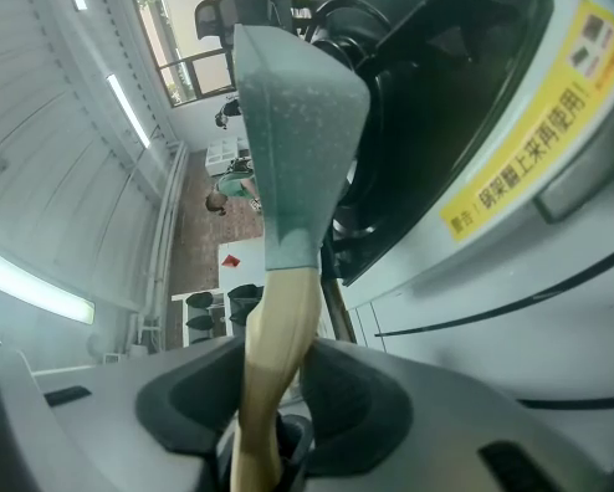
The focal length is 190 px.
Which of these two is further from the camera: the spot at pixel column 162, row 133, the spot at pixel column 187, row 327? the spot at pixel column 162, row 133
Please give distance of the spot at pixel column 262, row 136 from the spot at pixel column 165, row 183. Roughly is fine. around 3.9 m
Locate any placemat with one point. not in this picture
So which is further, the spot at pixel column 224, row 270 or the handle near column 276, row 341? the spot at pixel column 224, row 270
